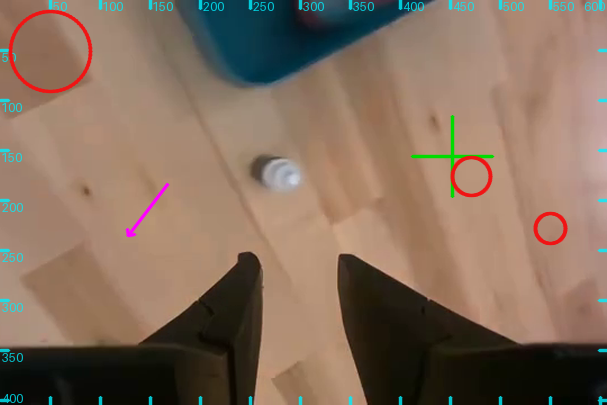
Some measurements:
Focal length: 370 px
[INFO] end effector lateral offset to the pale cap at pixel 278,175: Left 4 mm.
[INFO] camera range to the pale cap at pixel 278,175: 191 mm.
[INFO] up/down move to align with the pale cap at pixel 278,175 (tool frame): Up 3 mm.
